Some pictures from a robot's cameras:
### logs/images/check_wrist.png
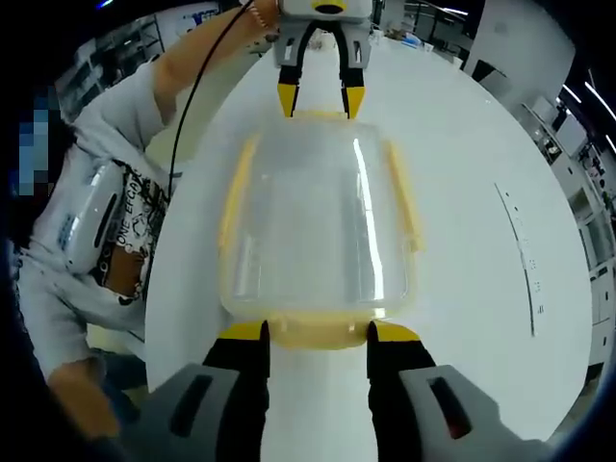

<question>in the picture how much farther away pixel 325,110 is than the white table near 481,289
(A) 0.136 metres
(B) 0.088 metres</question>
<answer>A</answer>
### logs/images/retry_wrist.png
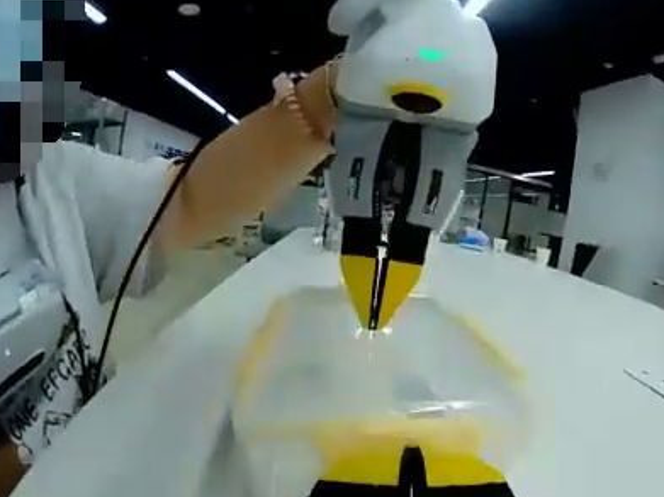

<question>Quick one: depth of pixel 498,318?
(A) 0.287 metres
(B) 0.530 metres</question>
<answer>B</answer>
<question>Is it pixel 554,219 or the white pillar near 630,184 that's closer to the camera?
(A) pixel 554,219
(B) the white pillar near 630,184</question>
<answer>B</answer>
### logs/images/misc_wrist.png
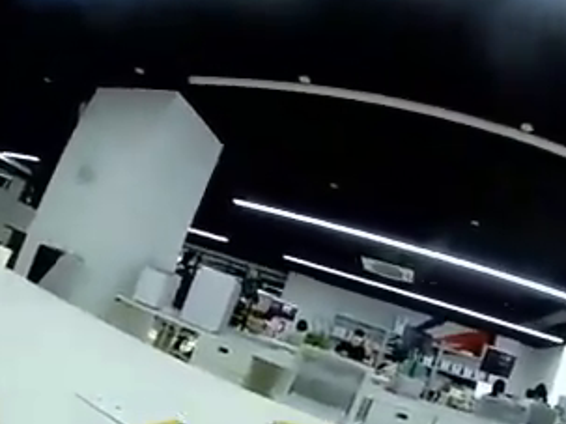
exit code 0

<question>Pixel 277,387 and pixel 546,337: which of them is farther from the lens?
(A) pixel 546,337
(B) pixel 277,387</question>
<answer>A</answer>
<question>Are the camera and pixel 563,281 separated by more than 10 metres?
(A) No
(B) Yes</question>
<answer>A</answer>
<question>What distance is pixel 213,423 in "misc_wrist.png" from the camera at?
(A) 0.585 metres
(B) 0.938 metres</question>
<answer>A</answer>
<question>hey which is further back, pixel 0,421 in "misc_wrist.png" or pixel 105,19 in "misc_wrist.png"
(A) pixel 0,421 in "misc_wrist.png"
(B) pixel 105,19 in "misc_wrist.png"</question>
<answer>B</answer>
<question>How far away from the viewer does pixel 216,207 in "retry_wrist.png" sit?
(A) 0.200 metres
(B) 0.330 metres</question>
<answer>B</answer>
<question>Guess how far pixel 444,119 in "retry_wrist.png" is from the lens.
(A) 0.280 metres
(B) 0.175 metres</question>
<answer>B</answer>
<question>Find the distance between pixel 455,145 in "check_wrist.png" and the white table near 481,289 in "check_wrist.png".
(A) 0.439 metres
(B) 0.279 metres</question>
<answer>B</answer>
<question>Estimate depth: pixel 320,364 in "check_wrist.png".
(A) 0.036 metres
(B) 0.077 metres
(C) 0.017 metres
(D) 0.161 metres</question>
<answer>D</answer>
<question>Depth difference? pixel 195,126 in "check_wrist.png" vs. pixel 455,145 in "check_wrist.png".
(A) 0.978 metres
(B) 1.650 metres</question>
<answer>A</answer>
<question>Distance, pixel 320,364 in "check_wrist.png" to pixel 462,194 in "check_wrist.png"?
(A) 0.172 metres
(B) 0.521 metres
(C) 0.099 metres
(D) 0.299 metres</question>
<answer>D</answer>
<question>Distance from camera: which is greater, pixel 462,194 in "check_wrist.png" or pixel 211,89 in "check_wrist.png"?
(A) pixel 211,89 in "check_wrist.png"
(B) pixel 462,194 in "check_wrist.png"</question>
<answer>A</answer>
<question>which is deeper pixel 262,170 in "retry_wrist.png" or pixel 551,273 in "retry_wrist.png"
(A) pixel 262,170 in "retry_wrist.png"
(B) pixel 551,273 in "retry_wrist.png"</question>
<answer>B</answer>
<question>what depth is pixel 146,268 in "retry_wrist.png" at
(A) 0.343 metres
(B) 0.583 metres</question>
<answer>A</answer>
